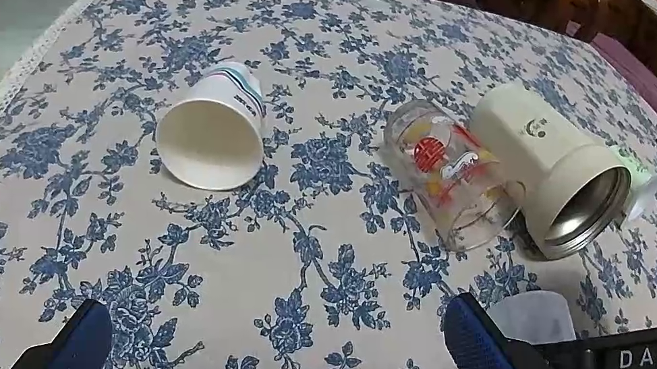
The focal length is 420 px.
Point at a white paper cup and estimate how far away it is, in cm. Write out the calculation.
Location: (210, 146)
Edge pixels: (184, 95), (258, 169)
Span in pixels = sqrt((258 - 184)^2 + (169 - 95)^2) = 105 px
True span: about 6.8 cm
Distance = focal length * true span / span in pixels = 420 * 6.8 / 105 = 27.2 cm
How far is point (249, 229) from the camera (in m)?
0.264
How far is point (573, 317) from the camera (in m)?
0.230
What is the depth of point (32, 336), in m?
0.191
